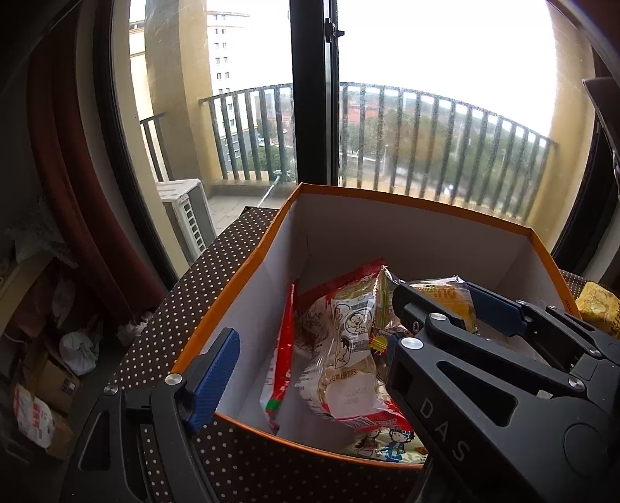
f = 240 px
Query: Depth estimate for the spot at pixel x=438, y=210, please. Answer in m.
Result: It's 0.222 meters away.
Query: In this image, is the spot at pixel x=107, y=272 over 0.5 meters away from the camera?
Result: yes
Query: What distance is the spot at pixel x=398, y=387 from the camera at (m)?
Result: 0.070 meters from the camera.
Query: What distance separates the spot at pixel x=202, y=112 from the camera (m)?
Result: Maybe 1.702 meters.
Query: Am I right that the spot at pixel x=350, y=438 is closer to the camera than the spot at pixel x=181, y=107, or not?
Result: yes
